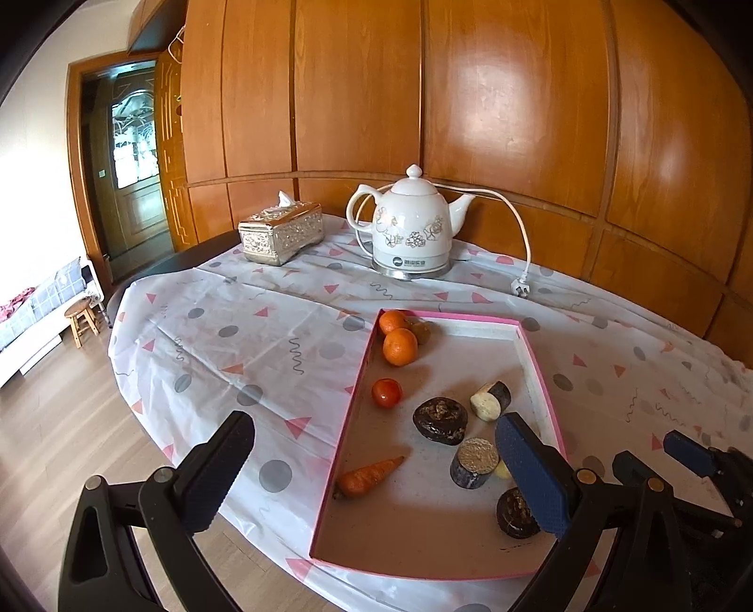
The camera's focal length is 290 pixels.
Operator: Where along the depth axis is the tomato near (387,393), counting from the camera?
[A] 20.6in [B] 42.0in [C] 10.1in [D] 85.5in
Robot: C
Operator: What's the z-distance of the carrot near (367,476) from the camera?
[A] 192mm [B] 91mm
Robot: A
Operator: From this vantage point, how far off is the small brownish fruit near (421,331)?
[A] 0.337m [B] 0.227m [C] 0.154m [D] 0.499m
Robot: A
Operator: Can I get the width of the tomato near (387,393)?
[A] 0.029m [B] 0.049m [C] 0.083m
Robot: A
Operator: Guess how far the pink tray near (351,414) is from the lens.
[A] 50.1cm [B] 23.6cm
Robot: B
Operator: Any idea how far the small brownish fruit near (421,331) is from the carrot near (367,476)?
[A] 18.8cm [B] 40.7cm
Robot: A
